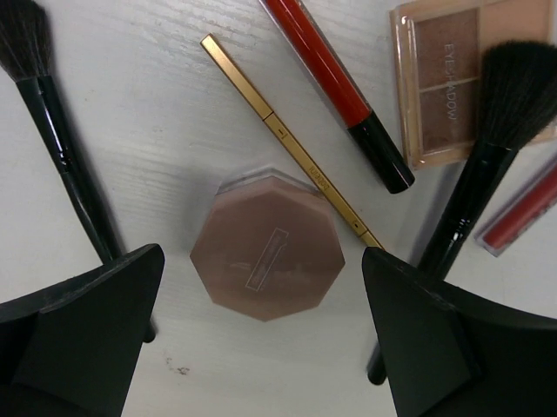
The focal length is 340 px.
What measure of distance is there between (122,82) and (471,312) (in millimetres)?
151

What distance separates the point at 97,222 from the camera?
0.521 feet

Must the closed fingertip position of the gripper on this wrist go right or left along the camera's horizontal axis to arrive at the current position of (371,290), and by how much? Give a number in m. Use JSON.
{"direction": "right", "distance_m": 0.045}

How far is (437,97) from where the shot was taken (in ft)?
0.47

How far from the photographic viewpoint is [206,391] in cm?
21.3

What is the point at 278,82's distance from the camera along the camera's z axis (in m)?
0.14

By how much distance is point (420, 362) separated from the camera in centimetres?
9.2

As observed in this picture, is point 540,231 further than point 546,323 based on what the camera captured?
Yes

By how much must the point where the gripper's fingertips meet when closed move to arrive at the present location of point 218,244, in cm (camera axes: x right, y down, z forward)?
(-1.8, -0.4, -0.7)

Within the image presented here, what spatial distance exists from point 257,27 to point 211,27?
0.74 inches

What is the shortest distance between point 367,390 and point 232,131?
18.1cm

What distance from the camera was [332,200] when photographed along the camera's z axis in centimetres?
16.3

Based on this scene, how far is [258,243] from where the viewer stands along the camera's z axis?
14.2cm

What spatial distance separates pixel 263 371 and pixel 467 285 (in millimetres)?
130

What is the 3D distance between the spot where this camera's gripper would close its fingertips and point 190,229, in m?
0.04

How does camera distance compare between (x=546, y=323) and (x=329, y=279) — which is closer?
(x=546, y=323)

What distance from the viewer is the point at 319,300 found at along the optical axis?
0.505ft

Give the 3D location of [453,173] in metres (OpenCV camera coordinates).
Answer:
(0.086, -0.020, 0.163)

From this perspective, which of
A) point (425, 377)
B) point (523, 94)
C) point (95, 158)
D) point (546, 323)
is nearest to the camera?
point (546, 323)

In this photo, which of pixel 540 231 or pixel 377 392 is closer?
pixel 540 231

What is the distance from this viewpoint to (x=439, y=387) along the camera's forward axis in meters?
0.08

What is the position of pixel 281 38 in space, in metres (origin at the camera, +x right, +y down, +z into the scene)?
(0.003, -0.073, 0.139)

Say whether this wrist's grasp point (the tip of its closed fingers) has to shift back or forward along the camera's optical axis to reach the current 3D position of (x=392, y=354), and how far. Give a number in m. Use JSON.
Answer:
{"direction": "back", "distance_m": 0.036}

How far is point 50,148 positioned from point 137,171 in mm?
36

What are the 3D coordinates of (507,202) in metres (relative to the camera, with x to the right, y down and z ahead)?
(0.117, -0.006, 0.169)

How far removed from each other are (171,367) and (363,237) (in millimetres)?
139

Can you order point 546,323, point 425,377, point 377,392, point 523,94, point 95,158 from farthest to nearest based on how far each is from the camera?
point 377,392, point 95,158, point 523,94, point 425,377, point 546,323
